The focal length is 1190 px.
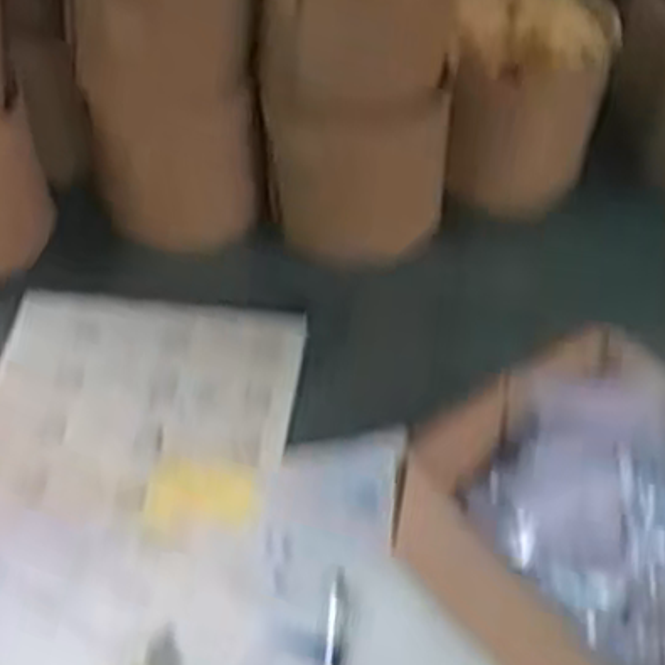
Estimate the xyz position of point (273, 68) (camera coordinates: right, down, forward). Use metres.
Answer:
(-0.036, -0.160, 0.739)

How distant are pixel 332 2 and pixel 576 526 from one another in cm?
33.2

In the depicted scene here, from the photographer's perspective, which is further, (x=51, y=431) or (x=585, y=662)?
(x=51, y=431)

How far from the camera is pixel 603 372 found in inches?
24.56

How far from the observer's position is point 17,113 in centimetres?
78.1

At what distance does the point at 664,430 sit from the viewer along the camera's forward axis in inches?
23.52

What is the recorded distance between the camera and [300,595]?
63.4cm

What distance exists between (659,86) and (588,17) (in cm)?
6.8

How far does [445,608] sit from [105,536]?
18.9 cm

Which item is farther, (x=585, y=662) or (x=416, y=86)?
(x=416, y=86)

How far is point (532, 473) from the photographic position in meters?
0.601

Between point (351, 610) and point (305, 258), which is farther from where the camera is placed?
point (305, 258)

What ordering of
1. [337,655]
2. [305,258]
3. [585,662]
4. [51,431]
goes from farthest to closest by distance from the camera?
[305,258], [51,431], [337,655], [585,662]

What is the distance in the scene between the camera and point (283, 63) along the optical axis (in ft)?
2.409

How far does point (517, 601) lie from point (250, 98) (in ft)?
1.186

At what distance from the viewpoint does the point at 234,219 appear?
80.2 centimetres

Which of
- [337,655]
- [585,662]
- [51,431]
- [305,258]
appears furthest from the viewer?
[305,258]

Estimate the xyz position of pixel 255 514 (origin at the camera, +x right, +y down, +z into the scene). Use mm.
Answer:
(-43, 102, 660)

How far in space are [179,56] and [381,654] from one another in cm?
37.4

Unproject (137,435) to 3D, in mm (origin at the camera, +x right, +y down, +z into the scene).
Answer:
(-116, 61, 704)

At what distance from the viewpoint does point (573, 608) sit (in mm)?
557

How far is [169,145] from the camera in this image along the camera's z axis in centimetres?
76.5

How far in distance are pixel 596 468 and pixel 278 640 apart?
190 mm
